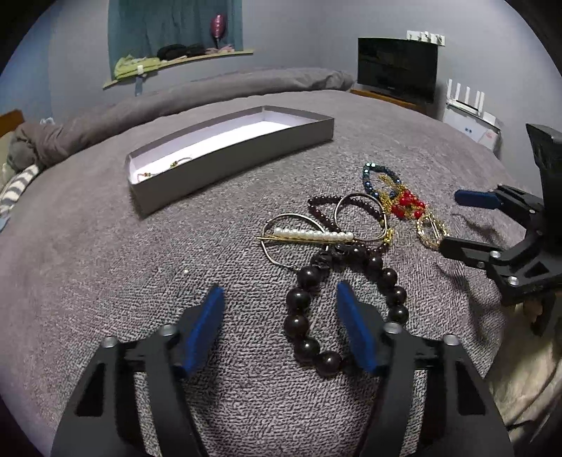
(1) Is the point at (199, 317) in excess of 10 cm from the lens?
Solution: no
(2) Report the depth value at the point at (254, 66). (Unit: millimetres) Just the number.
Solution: 1865
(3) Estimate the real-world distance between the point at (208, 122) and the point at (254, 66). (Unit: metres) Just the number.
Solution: 2.231
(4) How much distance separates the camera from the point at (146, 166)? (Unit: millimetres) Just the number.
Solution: 301
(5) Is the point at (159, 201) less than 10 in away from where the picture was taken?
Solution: yes
